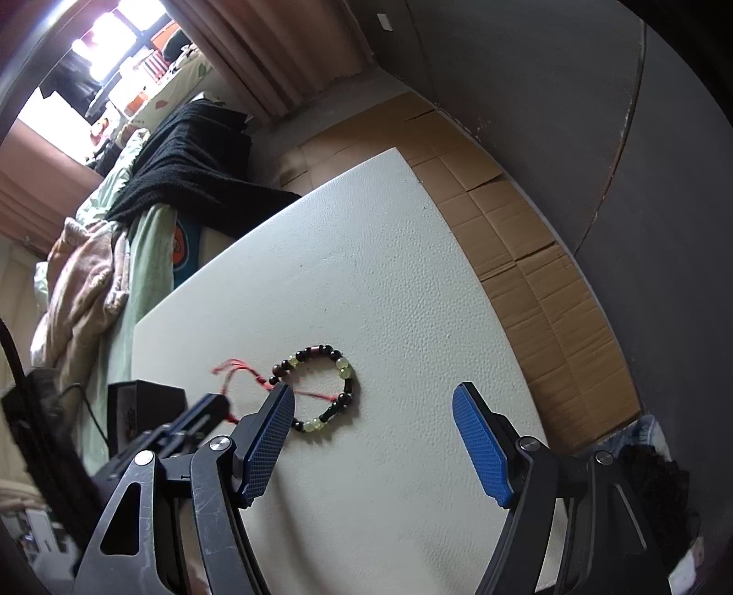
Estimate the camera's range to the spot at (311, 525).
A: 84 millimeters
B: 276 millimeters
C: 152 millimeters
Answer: C
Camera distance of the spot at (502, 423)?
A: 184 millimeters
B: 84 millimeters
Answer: B
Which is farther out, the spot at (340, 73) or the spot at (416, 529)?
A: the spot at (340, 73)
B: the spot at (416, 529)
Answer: A
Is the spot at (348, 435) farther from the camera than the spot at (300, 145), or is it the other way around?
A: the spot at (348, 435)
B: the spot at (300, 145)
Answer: B
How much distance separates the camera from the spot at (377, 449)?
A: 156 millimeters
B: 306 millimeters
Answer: A
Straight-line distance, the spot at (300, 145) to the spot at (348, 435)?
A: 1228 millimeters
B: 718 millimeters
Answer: A
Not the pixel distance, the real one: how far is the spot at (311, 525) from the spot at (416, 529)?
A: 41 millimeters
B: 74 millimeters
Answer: B
